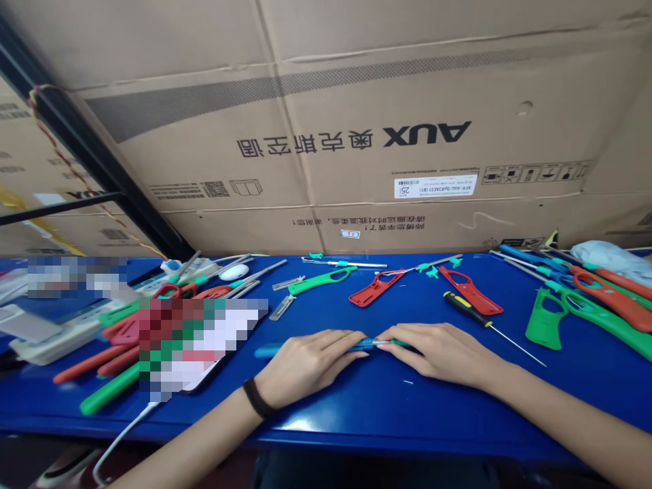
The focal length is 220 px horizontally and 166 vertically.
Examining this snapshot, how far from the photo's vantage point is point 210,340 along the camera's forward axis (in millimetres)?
461

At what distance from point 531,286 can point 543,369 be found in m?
0.187

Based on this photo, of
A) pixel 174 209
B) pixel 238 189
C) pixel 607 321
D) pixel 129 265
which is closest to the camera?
pixel 607 321

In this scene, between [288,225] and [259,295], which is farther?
[288,225]

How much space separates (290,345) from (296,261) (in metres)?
0.301

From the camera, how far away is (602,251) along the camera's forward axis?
0.341 meters

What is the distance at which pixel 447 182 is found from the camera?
365mm

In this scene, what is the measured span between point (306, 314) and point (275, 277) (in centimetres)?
15.7

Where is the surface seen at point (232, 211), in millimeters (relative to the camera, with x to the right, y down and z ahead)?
(-200, -97, 521)

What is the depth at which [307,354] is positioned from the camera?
23.7 cm

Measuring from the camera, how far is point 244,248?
60.9 cm

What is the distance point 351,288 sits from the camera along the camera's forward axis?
0.414 m

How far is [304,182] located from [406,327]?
370 millimetres

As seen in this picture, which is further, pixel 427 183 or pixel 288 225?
pixel 288 225

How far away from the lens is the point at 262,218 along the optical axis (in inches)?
20.49

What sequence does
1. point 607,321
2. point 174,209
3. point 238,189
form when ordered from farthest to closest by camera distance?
point 174,209, point 238,189, point 607,321

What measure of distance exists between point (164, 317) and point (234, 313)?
12.2cm

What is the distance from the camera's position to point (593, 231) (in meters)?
0.385

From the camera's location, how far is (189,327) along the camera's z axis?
0.436m

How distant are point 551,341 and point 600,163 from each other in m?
0.400

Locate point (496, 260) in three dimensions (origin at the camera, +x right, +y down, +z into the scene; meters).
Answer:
(0.376, 0.045, 0.426)

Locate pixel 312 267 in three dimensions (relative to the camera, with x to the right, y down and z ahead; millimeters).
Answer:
(-27, 69, 512)
